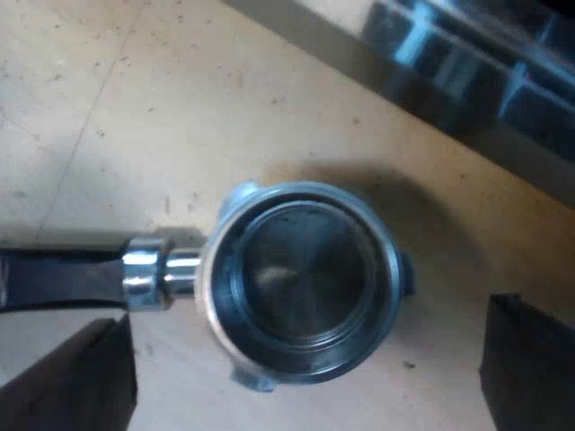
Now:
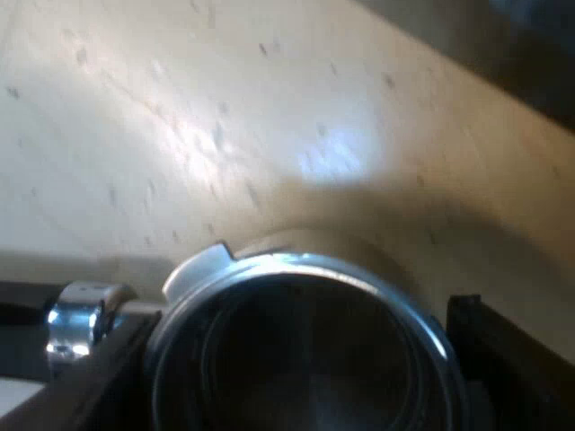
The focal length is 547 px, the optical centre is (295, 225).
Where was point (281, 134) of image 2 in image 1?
[284, 157]
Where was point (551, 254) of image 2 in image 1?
[463, 230]
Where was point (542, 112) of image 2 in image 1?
[449, 138]
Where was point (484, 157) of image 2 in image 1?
[416, 168]
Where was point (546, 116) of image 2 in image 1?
[452, 141]
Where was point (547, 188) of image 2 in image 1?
[456, 186]
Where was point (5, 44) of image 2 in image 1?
[94, 101]
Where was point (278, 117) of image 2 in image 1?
[282, 146]
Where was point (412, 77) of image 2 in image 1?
[368, 118]
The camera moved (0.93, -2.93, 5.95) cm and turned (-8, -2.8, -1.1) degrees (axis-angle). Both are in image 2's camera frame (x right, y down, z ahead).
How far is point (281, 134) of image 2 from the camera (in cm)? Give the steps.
In image 1: (284, 157)
Lens distortion: small
Corrected for the turn = (284, 157) rotated by (8, 2.8, 1.1) degrees = (313, 78)
Shift in y = 78 − 134 = -56 px
Pixels from centre = 78 − 225 = -147 px
Depth = (focal length × move down − pixels from centre × move ahead) / shift = (547 × (-2.93) − (-147) × 5.95) / (-56) = (-1602.71 − (-874.65)) / (-56) = -728.06 / (-56) = 13.0 cm
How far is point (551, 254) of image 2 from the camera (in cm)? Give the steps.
In image 1: (463, 230)
Lens distortion: small
Corrected for the turn = (463, 230) rotated by (8, 2.8, 1.1) degrees = (495, 156)
Shift in y = 156 − 254 = -98 px
Pixels from centre = 156 − 225 = -69 px
Depth = (focal length × move down − pixels from centre × move ahead) / shift = (547 × (-2.93) − (-69) × 5.95) / (-98) = (-1602.71 − (-410.55)) / (-98) = -1192.16 / (-98) = 12.2 cm
